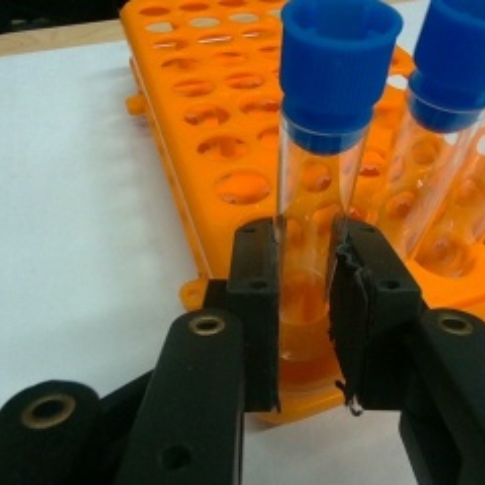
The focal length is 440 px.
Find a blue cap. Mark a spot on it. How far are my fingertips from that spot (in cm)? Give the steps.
Where the fingertips would meet: at (300, 272), depth ≈ 11.4 cm
Blue cap: at (330, 73), depth ≈ 5.0 cm
Ahead = object depth - fingertip depth = 5.0 - 11.4 = -6.4 cm
Right of the fingertips ≈ -0.2 cm
Down from the fingertips ≈ -2.7 cm
Straight-line distance = √(ahead² + right² + down²) = √((-6.4)² + (-0.2)² + (-2.7)²) = 6.9 cm
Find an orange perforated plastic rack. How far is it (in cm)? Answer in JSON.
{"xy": [205, 45], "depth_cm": 21.4}
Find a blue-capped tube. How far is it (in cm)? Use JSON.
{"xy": [352, 45], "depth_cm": 4.8}
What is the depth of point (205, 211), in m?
0.14
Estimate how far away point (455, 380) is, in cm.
5.9
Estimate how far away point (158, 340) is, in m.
0.16
